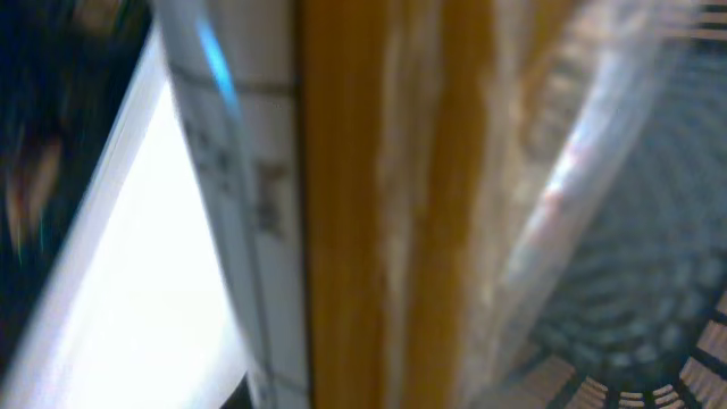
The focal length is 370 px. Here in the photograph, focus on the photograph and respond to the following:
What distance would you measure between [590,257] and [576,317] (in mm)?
68

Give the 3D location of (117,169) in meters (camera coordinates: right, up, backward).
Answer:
(-0.235, 0.034, -0.349)

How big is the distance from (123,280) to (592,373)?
498 mm

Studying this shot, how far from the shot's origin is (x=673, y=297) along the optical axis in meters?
0.358

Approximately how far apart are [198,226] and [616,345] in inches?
17.99

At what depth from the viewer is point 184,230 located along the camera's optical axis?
394 mm

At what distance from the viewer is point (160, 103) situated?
13.67 inches

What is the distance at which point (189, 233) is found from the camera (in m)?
0.399

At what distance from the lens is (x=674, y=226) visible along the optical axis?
1.221 feet

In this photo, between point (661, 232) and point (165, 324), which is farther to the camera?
point (165, 324)

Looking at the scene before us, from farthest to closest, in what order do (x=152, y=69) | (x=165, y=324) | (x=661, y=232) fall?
1. (x=165, y=324)
2. (x=661, y=232)
3. (x=152, y=69)

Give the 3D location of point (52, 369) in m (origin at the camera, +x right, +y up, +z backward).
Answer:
(-0.316, -0.167, -0.371)

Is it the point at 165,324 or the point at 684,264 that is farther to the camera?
the point at 165,324

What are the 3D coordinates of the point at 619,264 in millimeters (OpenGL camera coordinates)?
(272, -63, -390)

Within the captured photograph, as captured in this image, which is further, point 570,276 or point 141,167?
point 570,276

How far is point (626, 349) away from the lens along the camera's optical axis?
1.210 feet

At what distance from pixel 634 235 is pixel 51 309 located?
600mm

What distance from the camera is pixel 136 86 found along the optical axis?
0.344m

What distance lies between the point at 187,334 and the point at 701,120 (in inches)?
24.40

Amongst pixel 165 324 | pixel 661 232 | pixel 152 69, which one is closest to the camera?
pixel 152 69

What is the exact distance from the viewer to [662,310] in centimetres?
36.0

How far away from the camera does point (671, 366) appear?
346 millimetres

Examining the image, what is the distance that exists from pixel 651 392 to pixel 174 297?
0.502m
